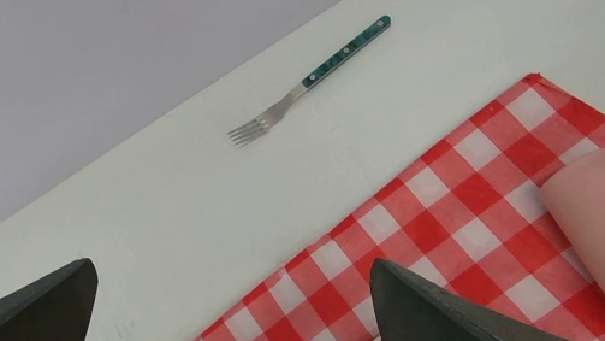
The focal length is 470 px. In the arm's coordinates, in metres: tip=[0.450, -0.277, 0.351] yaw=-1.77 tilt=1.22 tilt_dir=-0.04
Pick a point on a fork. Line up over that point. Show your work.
Fork: pixel (242, 135)
Spot straight below the gripper: (372, 331)
Gap right in the picture: about -0.129 m
Gap up in the picture: about 0.224 m
Picture right, in the arm's axes = (cos(yaw), sin(yaw)) = (cos(-1.77), sin(-1.77)) = (-0.198, -0.980)
Picture up, in the arm's axes = (-sin(yaw), cos(yaw)) = (0.980, -0.198)
Move = gap right * picture right + gap up * picture up = -0.129 * (-0.198, -0.980) + 0.224 * (0.980, -0.198) = (0.245, 0.082) m
Goal = tip + move = (0.450, -0.277) + (0.245, 0.082) = (0.695, -0.195) m
Distance to move = sqrt(0.245^2 + 0.082^2) = 0.258 m
Lined up to begin with (within 0.02 m)? 0.258 >= 0.02, so no
